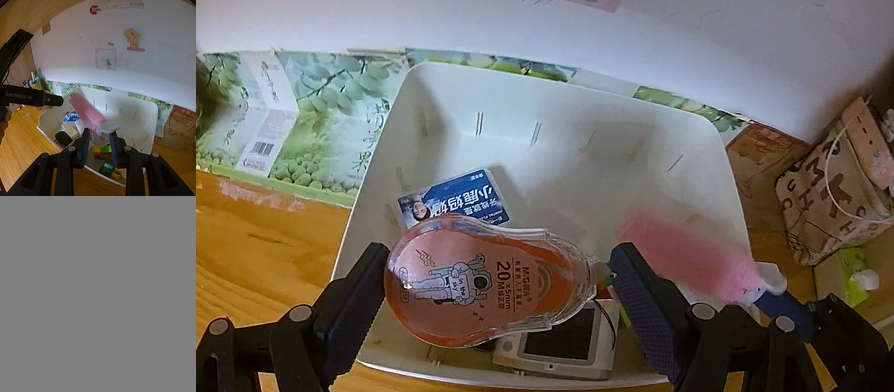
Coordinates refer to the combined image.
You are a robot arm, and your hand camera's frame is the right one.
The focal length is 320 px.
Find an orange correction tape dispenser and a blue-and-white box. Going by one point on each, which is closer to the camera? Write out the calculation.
Orange correction tape dispenser: at (490, 282), depth: about 10.0 cm
Blue-and-white box: at (456, 202), depth: about 25.2 cm
Compare the depths: 10.0 < 25.2
Answer: orange correction tape dispenser
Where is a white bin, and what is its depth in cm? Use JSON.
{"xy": [725, 178], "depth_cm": 24.3}
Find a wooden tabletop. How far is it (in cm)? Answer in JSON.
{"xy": [237, 256], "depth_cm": 22.5}
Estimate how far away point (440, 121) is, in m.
0.321
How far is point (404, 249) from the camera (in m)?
0.101
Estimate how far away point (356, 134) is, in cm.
32.0
